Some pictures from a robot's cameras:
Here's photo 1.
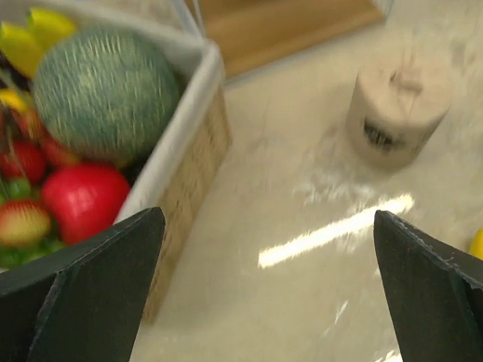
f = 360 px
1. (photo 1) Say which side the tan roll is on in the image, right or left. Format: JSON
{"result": "right"}
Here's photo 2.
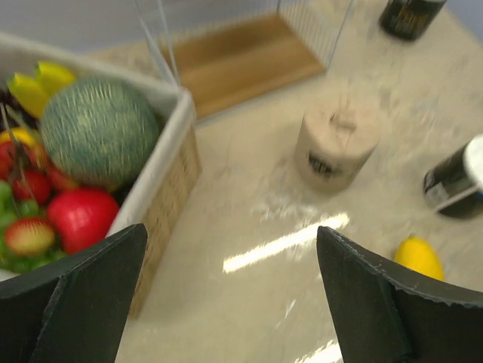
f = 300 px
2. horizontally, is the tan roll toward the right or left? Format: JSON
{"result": "right"}
